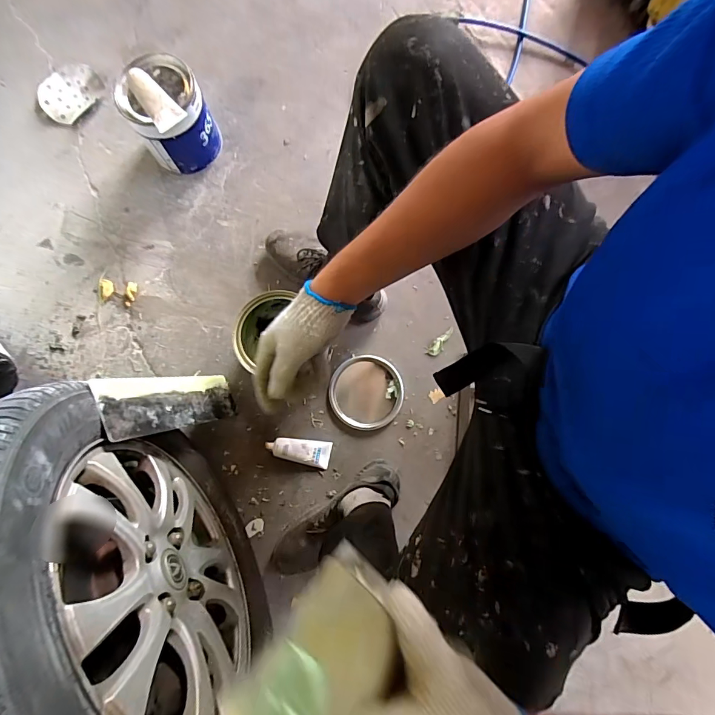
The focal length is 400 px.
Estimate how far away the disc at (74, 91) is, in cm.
93.6
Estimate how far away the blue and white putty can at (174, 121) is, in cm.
81.6
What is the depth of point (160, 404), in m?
0.652
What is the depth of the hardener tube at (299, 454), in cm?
78.1
